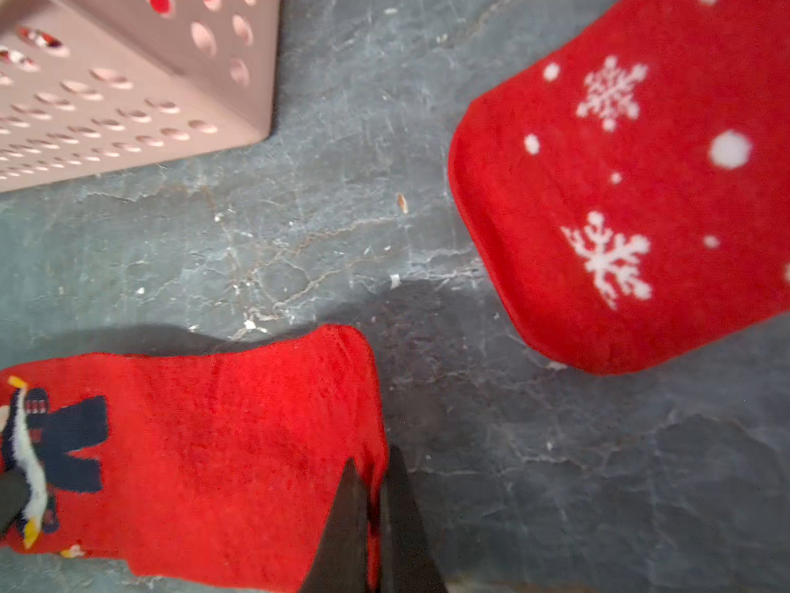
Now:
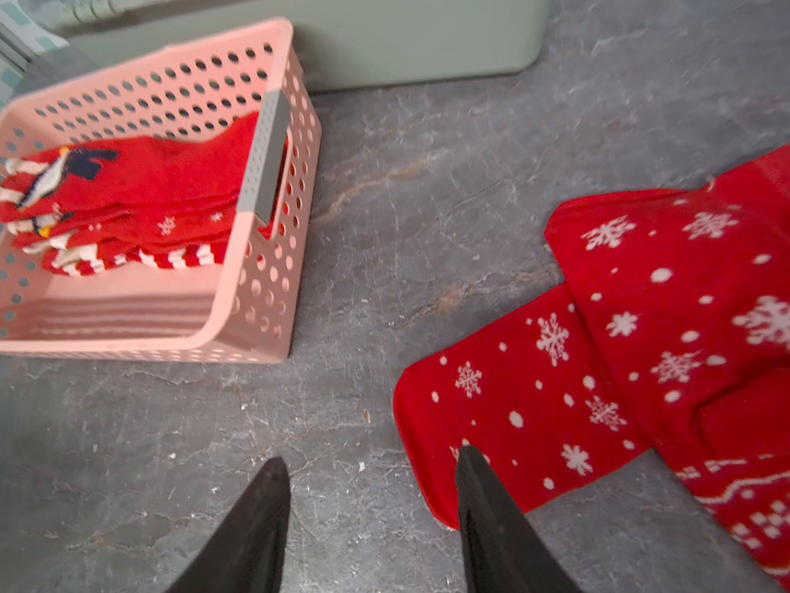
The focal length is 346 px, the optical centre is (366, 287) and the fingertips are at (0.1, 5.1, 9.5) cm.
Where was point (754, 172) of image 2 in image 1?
out of view
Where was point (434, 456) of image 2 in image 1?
[527, 249]
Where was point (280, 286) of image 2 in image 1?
out of view
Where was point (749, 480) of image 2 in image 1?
out of view
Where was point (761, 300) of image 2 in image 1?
out of view
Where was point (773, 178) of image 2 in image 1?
out of view
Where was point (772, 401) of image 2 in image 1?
out of view
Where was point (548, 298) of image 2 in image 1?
out of view
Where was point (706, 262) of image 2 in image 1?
out of view
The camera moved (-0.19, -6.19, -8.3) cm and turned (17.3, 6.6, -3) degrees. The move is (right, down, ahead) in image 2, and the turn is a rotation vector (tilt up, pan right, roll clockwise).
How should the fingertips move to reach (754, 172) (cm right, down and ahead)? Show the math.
In image 1: out of view, so can't triangulate
Depth ≈ 18.4 cm
Right of the camera ≈ 20.7 cm
Down from the camera ≈ -5.6 cm
Offset = (right, down, depth) - fingertips = (20.7, -5.6, 18.4) - (0.1, 5.1, 9.5) = (20.6, -10.7, 8.9) cm
If I closed now, would that point be between the fingertips? no
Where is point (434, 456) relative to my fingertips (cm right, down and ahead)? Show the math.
In image 1: (527, 249)
Lens distortion: small, but non-square pixels can throw off triangulation
Depth ≈ 18.7 cm
Right of the camera ≈ 3.6 cm
Down from the camera ≈ 8.5 cm
Offset = (right, down, depth) - fingertips = (3.6, 8.5, 18.7) - (0.1, 5.1, 9.5) = (3.5, 3.4, 9.2) cm
If I closed now, would that point be between the fingertips? no
